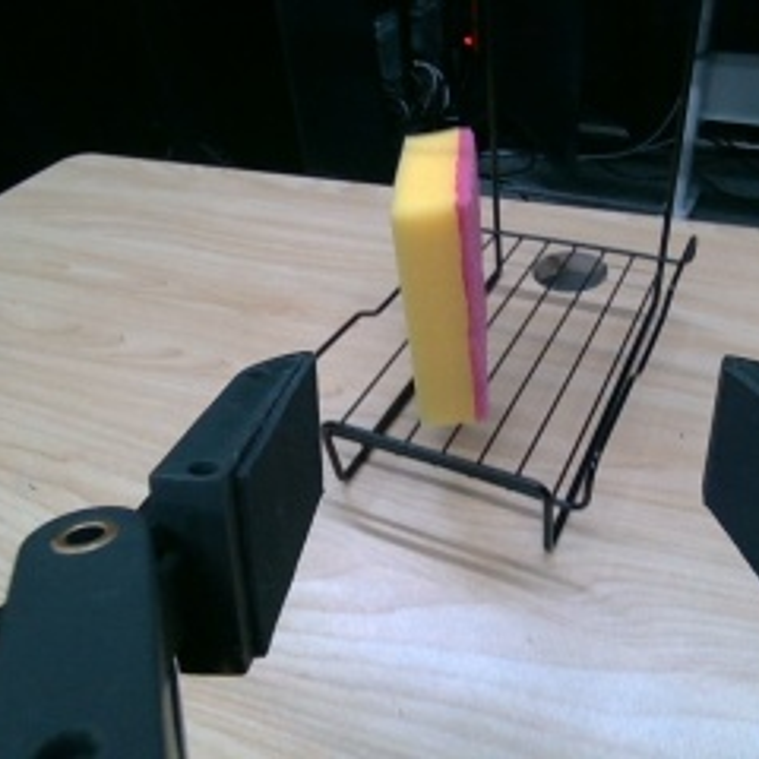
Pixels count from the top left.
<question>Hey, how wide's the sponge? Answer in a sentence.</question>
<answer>The real width of the sponge is roughly 3.1 centimetres.</answer>
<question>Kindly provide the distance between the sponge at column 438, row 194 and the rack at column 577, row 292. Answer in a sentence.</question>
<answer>The actual distance between the sponge at column 438, row 194 and the rack at column 577, row 292 is close to 21.2 centimetres.</answer>
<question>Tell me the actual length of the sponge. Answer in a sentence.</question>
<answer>The longest measurement of the sponge is around 12.2 centimetres.</answer>
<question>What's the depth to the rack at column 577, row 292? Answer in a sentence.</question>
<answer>From the lens, the rack at column 577, row 292 is about 44.0 centimetres away.</answer>
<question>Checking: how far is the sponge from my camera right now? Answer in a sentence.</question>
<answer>The z-distance from the camera to the sponge is 24.6 centimetres.</answer>
